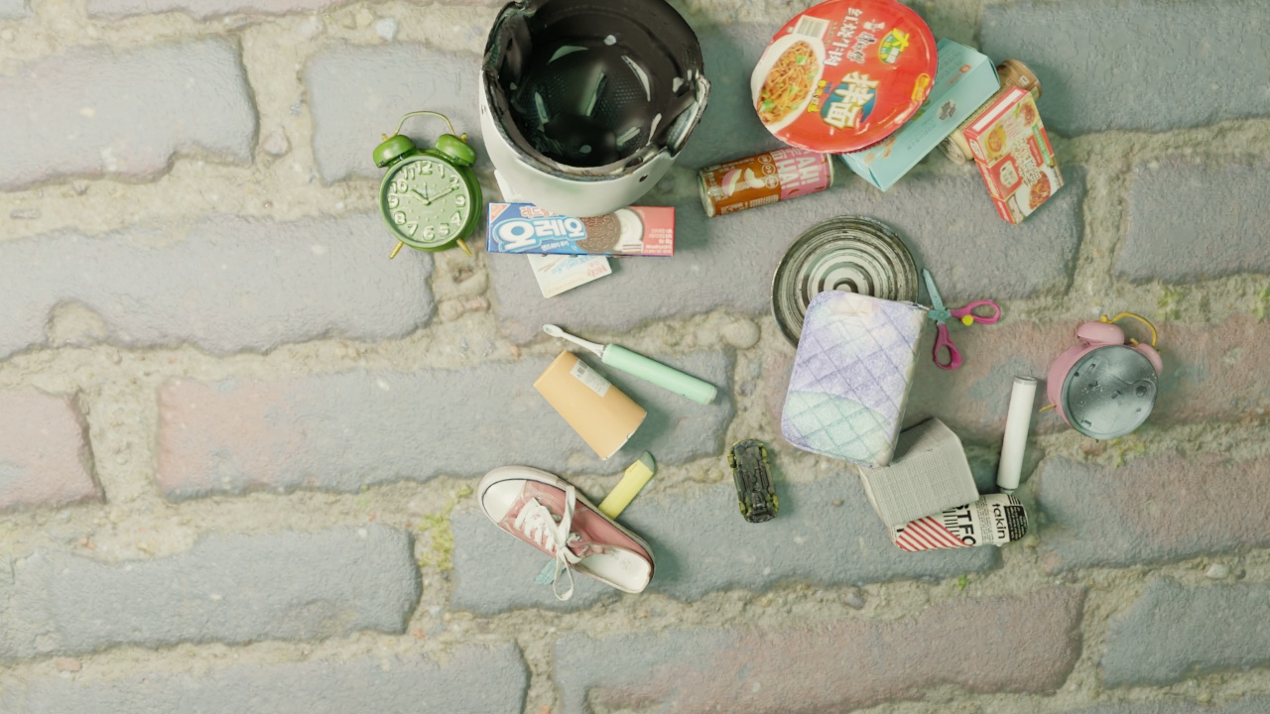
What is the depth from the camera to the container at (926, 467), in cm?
110.5
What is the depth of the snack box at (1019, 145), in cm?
102.6
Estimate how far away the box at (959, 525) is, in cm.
114.0
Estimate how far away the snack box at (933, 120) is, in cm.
101.3
